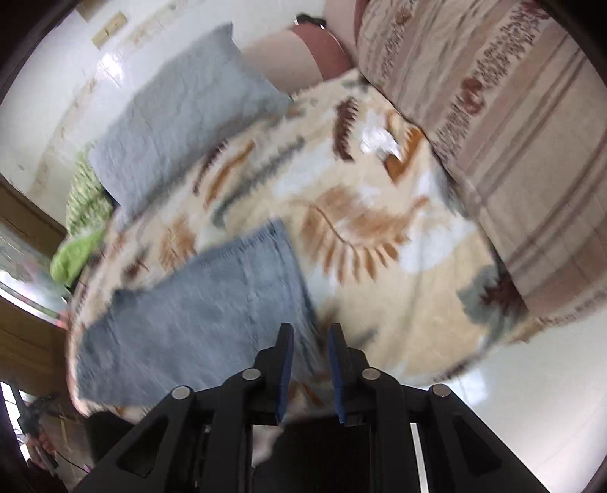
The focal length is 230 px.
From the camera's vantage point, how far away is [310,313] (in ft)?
0.82

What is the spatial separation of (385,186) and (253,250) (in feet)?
0.64

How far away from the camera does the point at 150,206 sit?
56.5 cm

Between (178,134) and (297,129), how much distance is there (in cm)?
32.1

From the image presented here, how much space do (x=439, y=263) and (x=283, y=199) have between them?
239mm

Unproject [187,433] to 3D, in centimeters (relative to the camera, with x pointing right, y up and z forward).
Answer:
(-3.5, -4.9, 4.9)

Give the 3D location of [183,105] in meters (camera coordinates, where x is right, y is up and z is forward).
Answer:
(-0.328, 0.427, 0.437)

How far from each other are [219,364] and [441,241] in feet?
0.95

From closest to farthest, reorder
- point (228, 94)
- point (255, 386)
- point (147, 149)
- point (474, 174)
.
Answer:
point (255, 386)
point (474, 174)
point (228, 94)
point (147, 149)

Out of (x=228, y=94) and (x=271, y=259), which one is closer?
(x=271, y=259)

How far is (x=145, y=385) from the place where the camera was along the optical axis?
0.28 m

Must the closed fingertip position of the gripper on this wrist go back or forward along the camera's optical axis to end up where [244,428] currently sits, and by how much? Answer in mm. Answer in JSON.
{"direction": "back", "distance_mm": 77}

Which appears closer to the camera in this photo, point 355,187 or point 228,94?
point 355,187

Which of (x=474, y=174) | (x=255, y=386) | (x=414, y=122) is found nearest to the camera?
(x=255, y=386)

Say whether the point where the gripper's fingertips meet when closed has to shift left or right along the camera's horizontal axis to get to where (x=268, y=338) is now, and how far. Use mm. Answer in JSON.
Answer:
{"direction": "left", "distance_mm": 44}

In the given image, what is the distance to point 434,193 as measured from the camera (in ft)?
0.76

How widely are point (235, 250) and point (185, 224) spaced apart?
0.673 ft

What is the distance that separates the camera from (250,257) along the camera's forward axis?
0.30 metres

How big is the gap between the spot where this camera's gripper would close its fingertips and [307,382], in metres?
0.12

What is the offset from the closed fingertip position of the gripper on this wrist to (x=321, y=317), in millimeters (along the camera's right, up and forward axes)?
(13, -17, 115)

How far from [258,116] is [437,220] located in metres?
0.51

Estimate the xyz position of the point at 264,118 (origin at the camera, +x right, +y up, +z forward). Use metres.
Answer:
(-0.112, 0.384, 0.507)

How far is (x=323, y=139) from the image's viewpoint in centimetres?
37.6

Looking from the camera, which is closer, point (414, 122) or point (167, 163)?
point (414, 122)

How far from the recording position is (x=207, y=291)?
1.005 feet

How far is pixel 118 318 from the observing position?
37.0 cm

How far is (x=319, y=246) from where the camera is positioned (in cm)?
28.3
